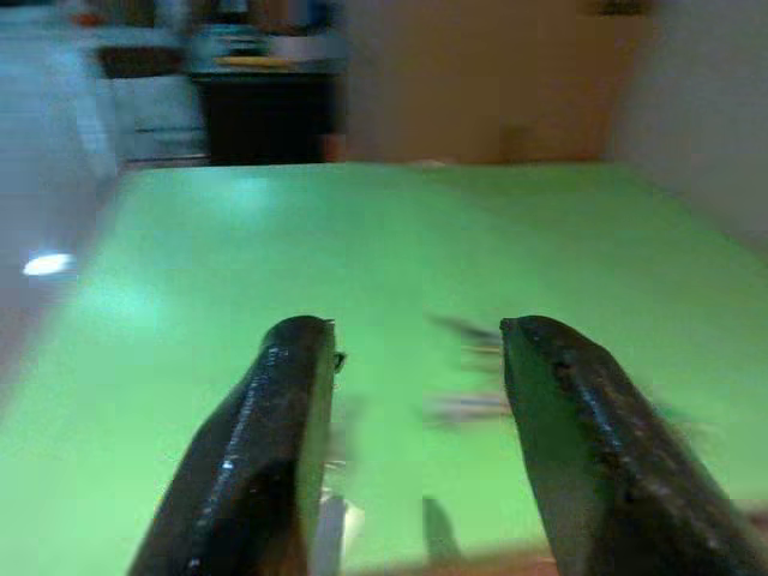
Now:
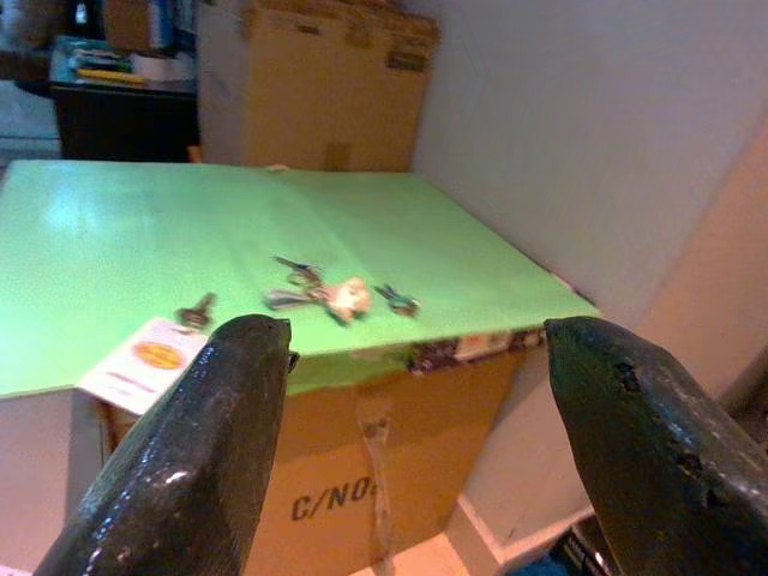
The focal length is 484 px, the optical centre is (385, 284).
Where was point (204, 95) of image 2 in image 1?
[347, 74]
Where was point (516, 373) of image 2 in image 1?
out of view
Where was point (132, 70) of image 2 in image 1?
[272, 52]
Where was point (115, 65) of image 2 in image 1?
[255, 49]
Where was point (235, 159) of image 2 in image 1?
[380, 153]
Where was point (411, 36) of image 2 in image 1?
out of view
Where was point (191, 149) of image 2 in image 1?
[333, 137]
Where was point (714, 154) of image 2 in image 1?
out of view
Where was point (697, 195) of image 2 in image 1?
out of view
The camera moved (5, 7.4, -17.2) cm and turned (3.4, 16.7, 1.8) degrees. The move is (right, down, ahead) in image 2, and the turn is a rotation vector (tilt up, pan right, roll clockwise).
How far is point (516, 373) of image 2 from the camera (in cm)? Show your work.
In image 1: out of view, so can't triangulate
Estimated depth ≈ 71.4 cm
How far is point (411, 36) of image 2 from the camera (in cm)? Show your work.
In image 1: out of view, so can't triangulate
Estimated depth ≈ 78.5 cm
